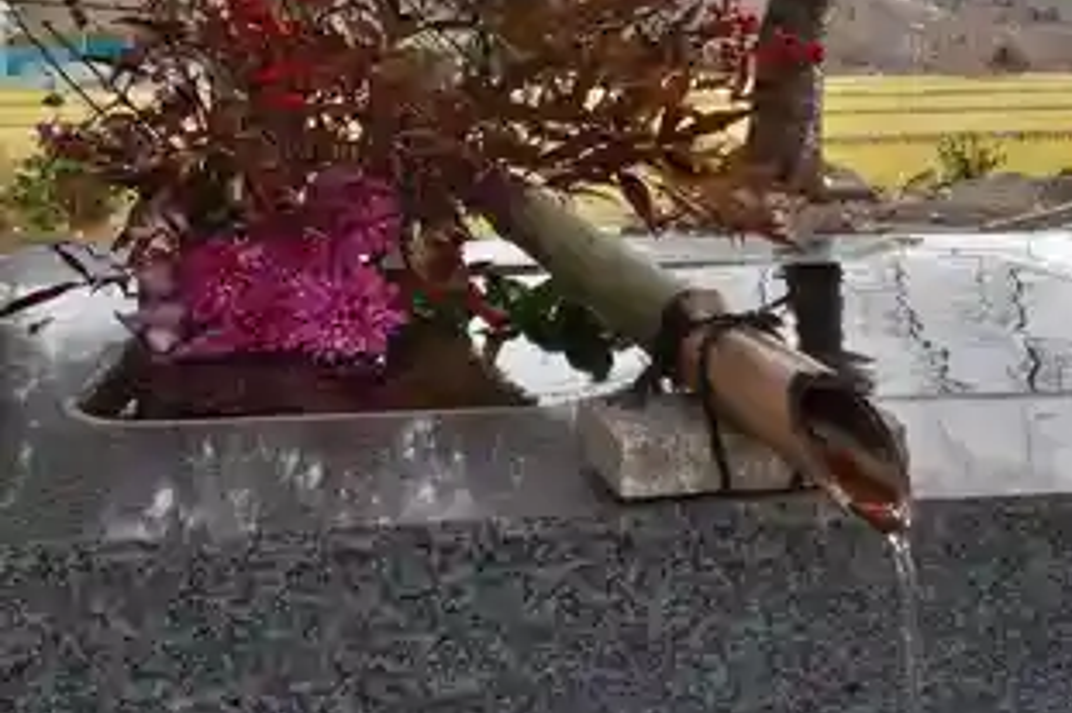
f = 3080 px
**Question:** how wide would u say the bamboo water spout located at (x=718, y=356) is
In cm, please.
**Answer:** 7 cm

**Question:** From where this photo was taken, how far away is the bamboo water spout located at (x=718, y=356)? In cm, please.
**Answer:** 216 cm

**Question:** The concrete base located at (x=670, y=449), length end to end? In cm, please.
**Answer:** 16 cm

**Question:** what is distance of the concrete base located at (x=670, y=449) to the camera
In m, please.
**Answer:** 2.17 m

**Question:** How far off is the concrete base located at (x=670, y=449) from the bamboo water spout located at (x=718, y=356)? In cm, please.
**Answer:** 7 cm

